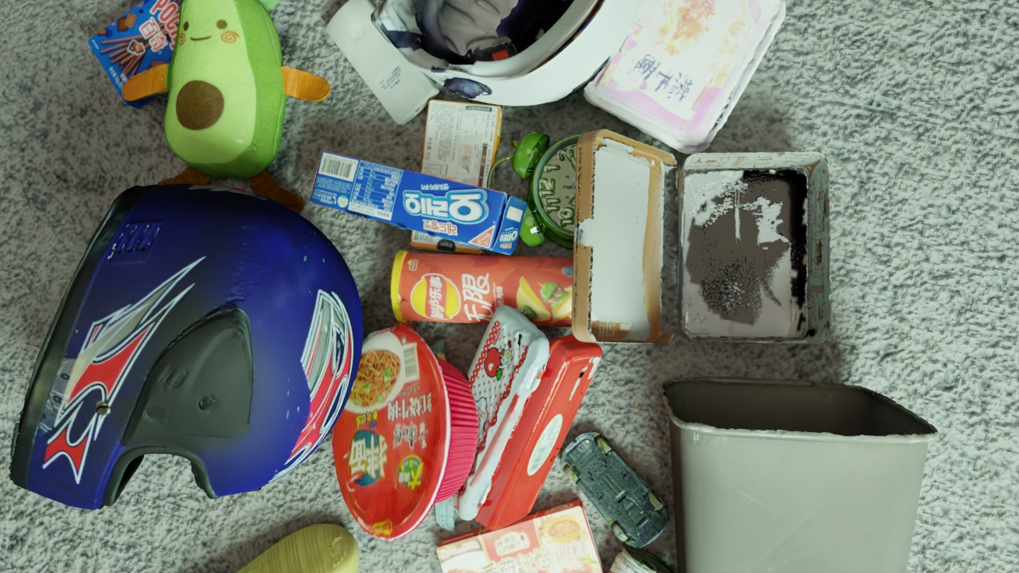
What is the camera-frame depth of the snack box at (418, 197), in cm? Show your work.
Edges: (314, 176), (519, 227)
Actual size across the view ≈ 20.3 cm
Size in pixels = √((519 − 314)² + (227 − 176)²) = 211 px
Focal length ≈ 730 px
Depth = focal length × actual size / size in pixels = 730 × 20.3 / 211 = 70.2 cm
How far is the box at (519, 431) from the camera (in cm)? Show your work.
Edges: (543, 332), (462, 519)
Actual size across the view ≈ 19.4 cm
Size in pixels = √((543 − 462)² + (519 − 332)²) = 204 px
Depth = focal length × actual size / size in pixels = 730 × 19.4 / 204 = 69.4 cm
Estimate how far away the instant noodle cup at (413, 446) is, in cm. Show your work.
Edges: (401, 325), (401, 537)
Actual size across the view ≈ 20.0 cm
Size in pixels = 537 − 325 = 212 px
Depth = focal length × actual size / size in pixels = 730 × 20.0 / 212 = 68.9 cm
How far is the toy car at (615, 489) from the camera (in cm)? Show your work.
Edges: (569, 442), (655, 539)
Actual size across the view ≈ 12.7 cm
Size in pixels = √((655 − 569)² + (539 − 442)²) = 130 px
Depth = focal length × actual size / size in pixels = 730 × 12.7 / 130 = 71.3 cm
